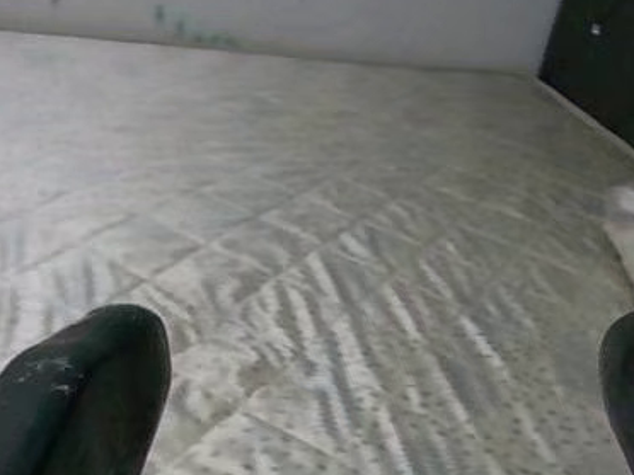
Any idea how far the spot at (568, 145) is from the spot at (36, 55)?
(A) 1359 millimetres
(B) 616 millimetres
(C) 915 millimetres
C
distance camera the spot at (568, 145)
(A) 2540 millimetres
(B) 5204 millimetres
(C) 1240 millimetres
C
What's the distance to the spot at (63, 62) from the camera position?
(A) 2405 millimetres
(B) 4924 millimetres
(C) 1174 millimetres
C
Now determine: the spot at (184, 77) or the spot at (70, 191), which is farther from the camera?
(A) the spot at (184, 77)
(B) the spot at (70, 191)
A
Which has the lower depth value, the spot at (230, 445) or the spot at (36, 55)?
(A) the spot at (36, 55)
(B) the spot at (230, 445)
B
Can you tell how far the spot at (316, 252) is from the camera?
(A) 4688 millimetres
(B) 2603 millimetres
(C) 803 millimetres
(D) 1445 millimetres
C
